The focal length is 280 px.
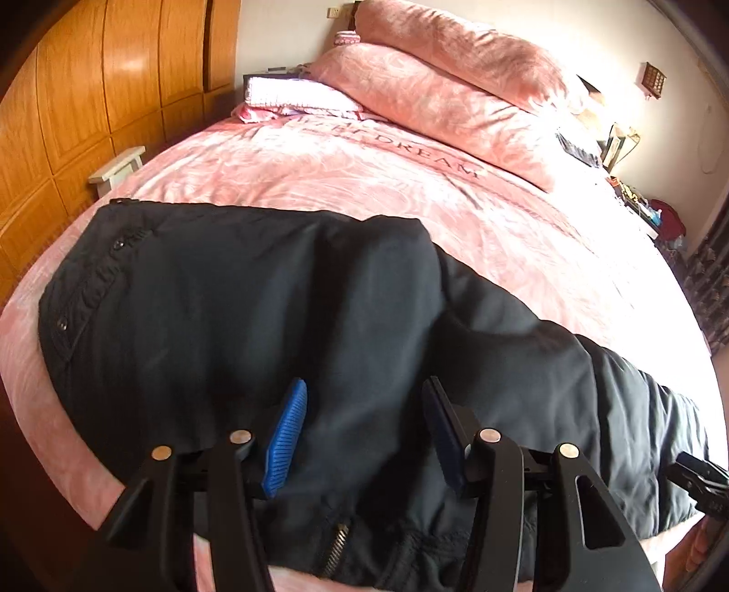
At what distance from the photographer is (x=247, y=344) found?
12.8cm

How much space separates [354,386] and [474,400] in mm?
64

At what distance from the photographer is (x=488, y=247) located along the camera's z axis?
291 millimetres

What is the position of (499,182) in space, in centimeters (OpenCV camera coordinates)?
(25.1, -23.6, 43.6)

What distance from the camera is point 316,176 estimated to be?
31.9 centimetres

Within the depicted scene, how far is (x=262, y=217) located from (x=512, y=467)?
0.660 feet

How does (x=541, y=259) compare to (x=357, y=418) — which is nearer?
(x=357, y=418)

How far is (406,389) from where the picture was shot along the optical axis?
139 millimetres

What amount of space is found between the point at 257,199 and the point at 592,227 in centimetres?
67.5

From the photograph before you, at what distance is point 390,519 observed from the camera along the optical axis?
9.7 centimetres

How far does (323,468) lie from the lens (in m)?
0.106

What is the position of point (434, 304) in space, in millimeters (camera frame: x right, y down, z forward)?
(44, -3, 173)

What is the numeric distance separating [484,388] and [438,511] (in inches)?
2.82

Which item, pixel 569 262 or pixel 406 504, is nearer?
pixel 406 504

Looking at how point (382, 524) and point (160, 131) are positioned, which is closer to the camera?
point (382, 524)

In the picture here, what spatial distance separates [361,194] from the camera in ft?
1.004

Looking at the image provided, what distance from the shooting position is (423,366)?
0.490ft
